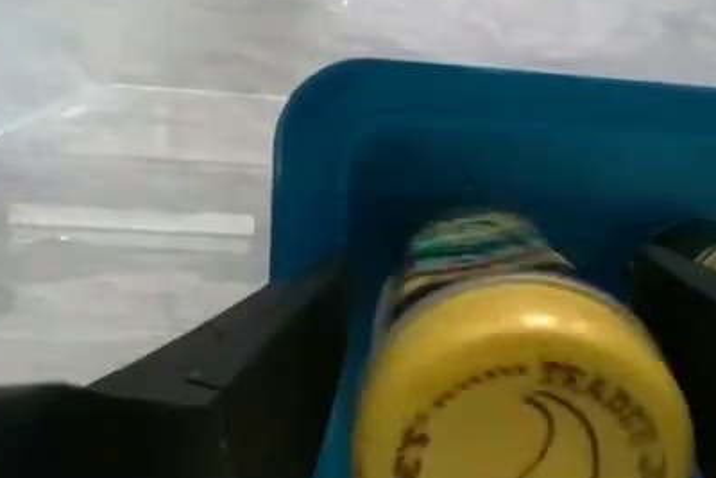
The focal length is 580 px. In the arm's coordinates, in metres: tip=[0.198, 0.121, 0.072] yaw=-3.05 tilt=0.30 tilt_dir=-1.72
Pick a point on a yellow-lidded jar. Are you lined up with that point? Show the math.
Yellow-lidded jar: at (519, 384)
Spot straight below the gripper: (499, 269)
Error right in the image ≈ -0.005 m (measured in the arm's xy plane; from this camera angle, the point appears right of the landing spot)
Error up in the image ≈ -0.004 m
Image right, in the arm's axes = (cos(yaw), sin(yaw)) = (cos(-3.05), sin(-3.05)) = (-0.996, -0.091)
Image up, in the arm's axes = (-sin(yaw), cos(yaw)) = (0.091, -0.996)
Move = error right × image right + error up × image up = -0.005 × (-0.996, -0.091) + (-0.004) × (0.091, -0.996) = (0.005, 0.004) m
Target = tip + move = (0.198, 0.121) + (0.005, 0.004) = (0.203, 0.125) m
Length of the move = √(0.005² + 0.004²) = 0.006 m
Lined up (within 0.02 m)? 0.006 < 0.02, so yes
